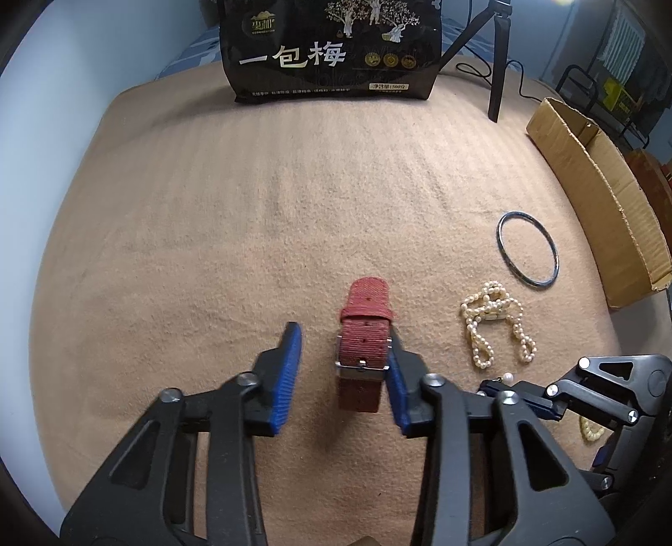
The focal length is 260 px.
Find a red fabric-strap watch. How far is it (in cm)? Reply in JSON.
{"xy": [362, 347], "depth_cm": 10.0}
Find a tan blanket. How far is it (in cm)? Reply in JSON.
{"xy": [211, 220], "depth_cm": 17.4}
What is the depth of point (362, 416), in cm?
12.7
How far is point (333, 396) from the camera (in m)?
0.13
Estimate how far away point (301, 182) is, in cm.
18.9
